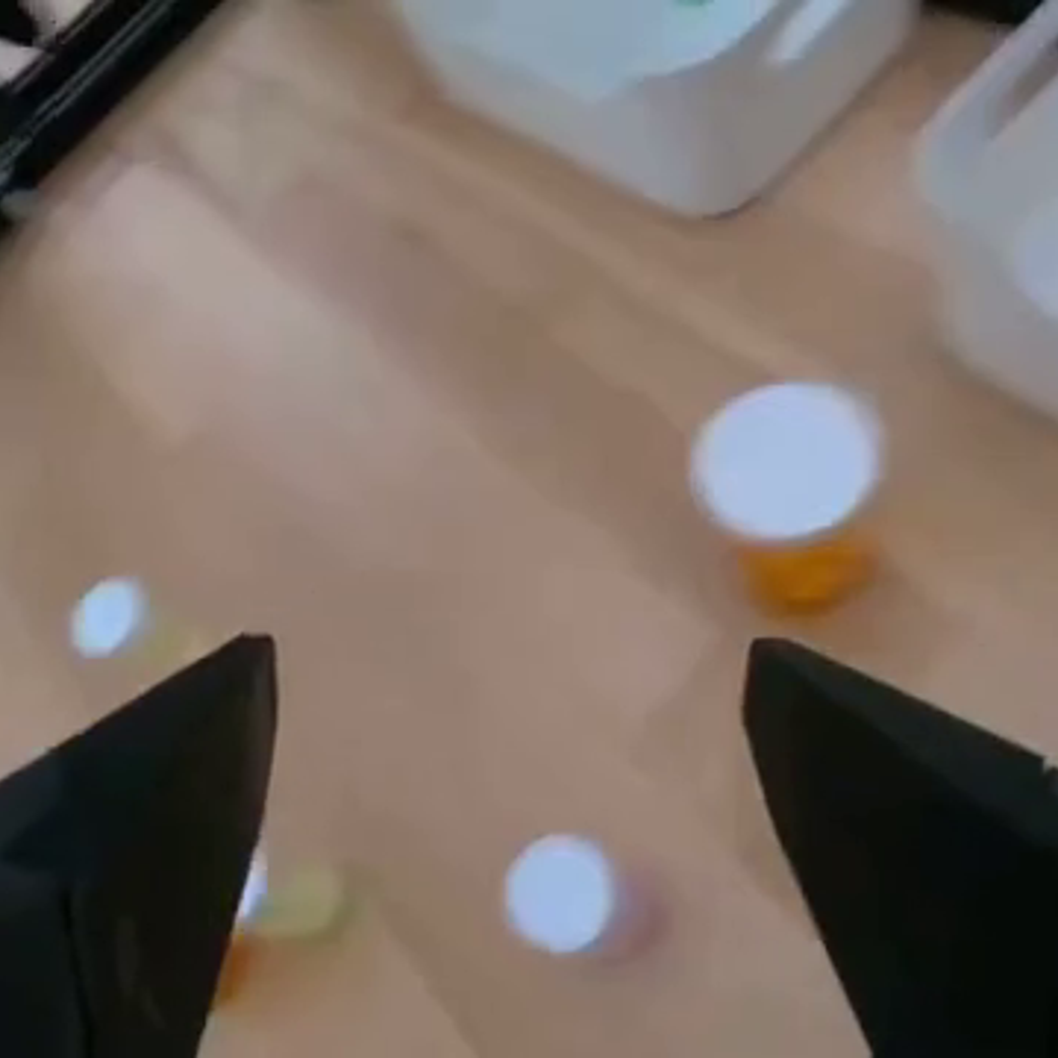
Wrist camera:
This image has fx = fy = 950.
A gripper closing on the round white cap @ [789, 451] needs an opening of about 1.7 inches.
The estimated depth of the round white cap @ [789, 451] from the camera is 9.6 inches.
